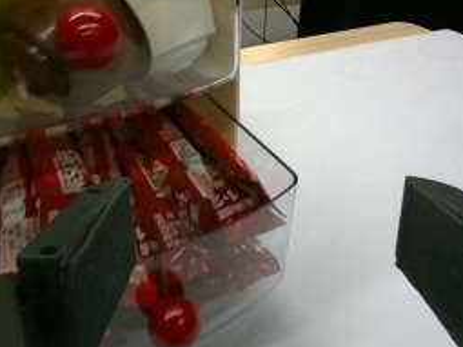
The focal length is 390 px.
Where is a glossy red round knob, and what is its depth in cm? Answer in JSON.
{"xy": [88, 31], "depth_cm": 10.6}
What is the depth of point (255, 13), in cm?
171.8
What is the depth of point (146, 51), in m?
0.14
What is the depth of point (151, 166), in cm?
17.9
